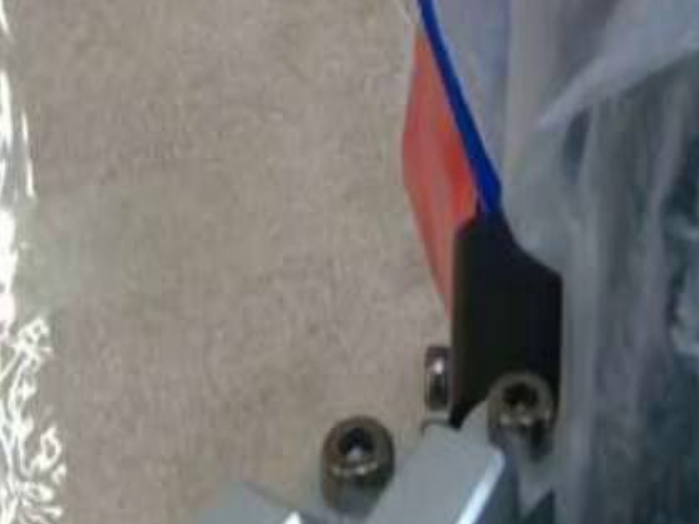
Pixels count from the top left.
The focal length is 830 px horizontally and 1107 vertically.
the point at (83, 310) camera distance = 41.4 centimetres
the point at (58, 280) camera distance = 41.3 centimetres
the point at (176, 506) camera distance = 41.9 centimetres
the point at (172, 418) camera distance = 41.9 centimetres
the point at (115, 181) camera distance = 41.6 centimetres
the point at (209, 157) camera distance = 42.0 centimetres
